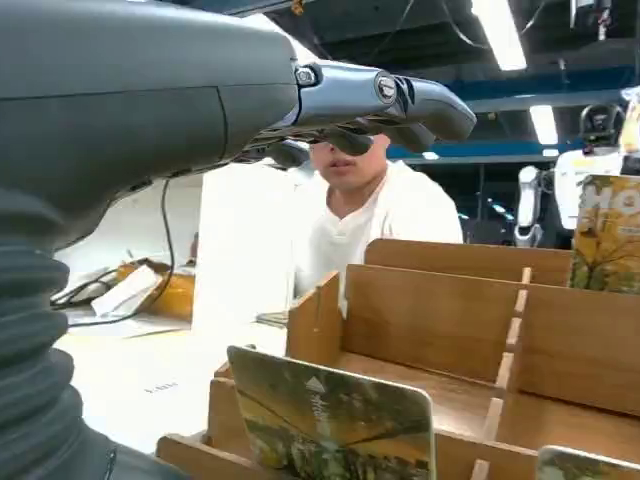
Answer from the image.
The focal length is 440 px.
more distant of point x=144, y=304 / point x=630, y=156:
point x=630, y=156
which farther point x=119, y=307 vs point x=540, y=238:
point x=540, y=238
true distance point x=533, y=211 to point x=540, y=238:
0.14 m
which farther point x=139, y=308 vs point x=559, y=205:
point x=559, y=205
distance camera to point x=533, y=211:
2.04 m
